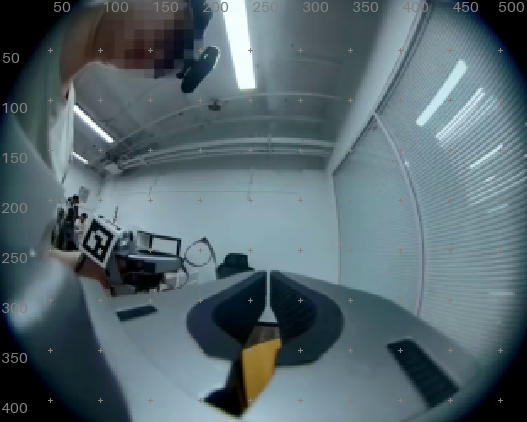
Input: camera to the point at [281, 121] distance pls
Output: 7.4 ft
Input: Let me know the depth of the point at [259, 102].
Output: 6.4 ft
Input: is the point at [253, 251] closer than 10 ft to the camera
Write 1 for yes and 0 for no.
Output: 1
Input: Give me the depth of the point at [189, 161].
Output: 8.2 ft
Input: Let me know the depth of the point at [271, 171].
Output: 7.3 ft
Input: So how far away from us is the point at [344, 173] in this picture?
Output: 4.8 ft
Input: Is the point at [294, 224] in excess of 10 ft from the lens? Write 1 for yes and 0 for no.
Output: 0
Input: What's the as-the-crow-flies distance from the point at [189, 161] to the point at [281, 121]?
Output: 7.3 ft
